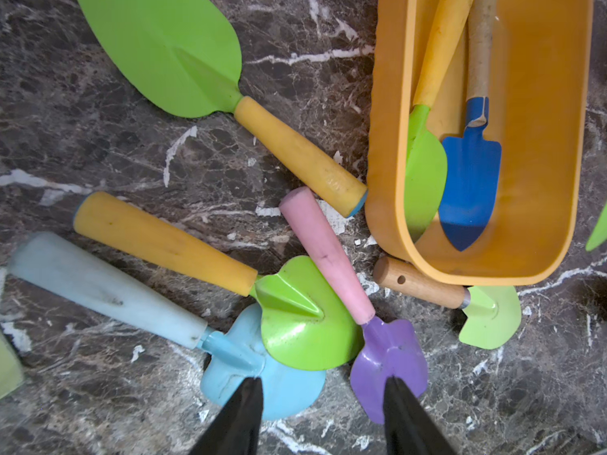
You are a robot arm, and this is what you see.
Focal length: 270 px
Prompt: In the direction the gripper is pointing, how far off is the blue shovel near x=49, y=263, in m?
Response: about 0.060 meters

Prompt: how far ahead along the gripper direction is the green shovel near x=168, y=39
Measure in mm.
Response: about 139 millimeters

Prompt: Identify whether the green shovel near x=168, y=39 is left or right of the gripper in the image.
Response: left

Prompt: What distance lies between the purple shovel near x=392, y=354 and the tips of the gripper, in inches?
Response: about 5.2 inches

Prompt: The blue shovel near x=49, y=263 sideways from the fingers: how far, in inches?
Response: left by 5.7 inches

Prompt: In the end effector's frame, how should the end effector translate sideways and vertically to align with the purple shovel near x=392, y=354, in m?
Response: right by 0.054 meters, then down by 0.082 meters

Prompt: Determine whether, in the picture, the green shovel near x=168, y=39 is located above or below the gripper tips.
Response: above

